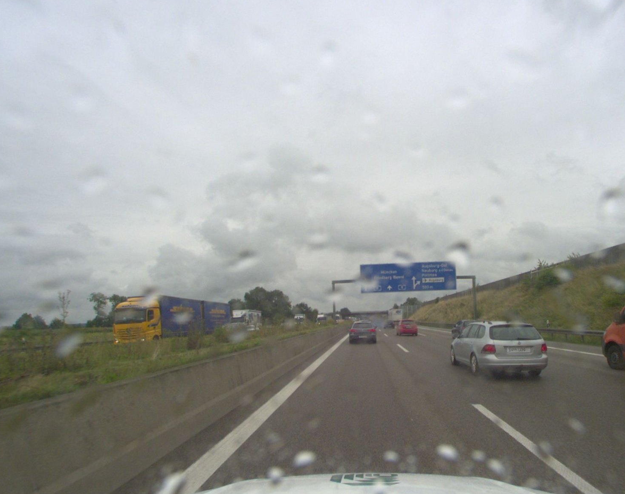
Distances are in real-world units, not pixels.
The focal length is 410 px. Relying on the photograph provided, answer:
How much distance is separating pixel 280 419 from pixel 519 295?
5500cm

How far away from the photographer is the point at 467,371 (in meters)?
10.8

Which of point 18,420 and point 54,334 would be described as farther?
point 54,334

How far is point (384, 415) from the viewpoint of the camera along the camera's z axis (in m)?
6.21

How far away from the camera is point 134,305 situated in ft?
103

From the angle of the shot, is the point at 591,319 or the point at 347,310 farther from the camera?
the point at 347,310

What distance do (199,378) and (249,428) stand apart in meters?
1.06

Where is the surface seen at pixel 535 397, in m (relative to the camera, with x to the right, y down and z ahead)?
(4.24, 2.79, 7.10)

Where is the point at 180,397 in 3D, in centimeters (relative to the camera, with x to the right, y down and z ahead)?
(-171, 195, 542)

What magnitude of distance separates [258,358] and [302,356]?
560cm

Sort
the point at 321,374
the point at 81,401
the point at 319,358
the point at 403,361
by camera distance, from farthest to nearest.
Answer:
the point at 319,358, the point at 403,361, the point at 321,374, the point at 81,401

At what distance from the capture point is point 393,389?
841 centimetres

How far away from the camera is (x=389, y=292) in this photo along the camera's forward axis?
59.9m

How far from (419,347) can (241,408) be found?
15230mm

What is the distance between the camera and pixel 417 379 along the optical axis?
32.2 feet

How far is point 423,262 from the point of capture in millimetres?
59961

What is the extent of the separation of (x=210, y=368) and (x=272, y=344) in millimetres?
4563

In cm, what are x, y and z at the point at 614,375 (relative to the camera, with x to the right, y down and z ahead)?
(770, 315, 936)

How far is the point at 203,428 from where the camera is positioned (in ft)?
18.7

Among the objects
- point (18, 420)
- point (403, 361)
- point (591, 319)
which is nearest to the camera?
point (18, 420)

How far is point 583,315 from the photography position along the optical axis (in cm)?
3115

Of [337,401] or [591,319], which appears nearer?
[337,401]

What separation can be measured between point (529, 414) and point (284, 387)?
5.23 m
